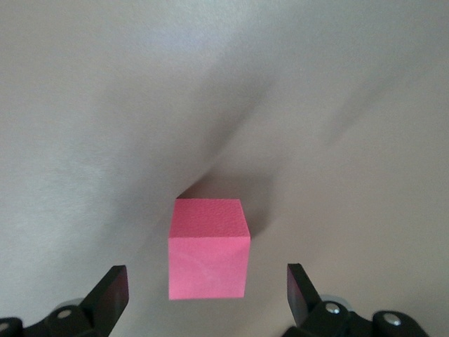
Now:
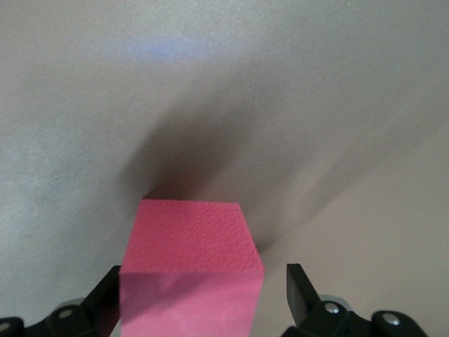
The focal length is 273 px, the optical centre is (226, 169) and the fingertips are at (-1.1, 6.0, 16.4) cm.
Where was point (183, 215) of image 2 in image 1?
[203, 207]
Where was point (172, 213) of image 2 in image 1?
[195, 207]
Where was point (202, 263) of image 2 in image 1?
[214, 233]
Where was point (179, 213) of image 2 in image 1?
[200, 206]
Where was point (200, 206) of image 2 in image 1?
[214, 202]
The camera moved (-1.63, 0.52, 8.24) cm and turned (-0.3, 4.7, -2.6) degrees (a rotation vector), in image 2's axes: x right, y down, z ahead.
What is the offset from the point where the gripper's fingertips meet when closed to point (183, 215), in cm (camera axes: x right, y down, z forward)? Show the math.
In image 1: (203, 207)
Lens distortion: small, but there's too little parallax to triangulate reliably
Estimated depth: about 14.6 cm
Right of the camera = (x - centre x) * depth / focal length = (183 - 226) * 14.6 / 273 = -2.3 cm
Down from the camera = (y - centre y) * depth / focal length = (215 - 169) * 14.6 / 273 = 2.5 cm
Offset = (right, down, depth) - fingertips = (-2.3, 2.5, 14.6) - (-1.1, 6.0, 16.4) = (-1.2, -3.5, -1.8) cm
Would the fingertips close on that exact spot? no
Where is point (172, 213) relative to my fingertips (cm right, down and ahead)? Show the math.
In image 1: (195, 207)
Lens distortion: small
With the camera's turn undone = (195, 207) rotated by (0.3, -4.7, 2.6) degrees = (170, 204)
Parallax in y = 204 - 213 = -9 px, too small to triangulate
Estimated depth: about 14.5 cm
Right of the camera = (x - centre x) * depth / focal length = (172 - 226) * 14.5 / 273 = -2.9 cm
Down from the camera = (y - centre y) * depth / focal length = (213 - 169) * 14.5 / 273 = 2.3 cm
Offset = (right, down, depth) - fingertips = (-2.9, 2.3, 14.5) - (-1.1, 6.0, 16.4) = (-1.8, -3.7, -1.9) cm
Would the fingertips close on that exact spot? no
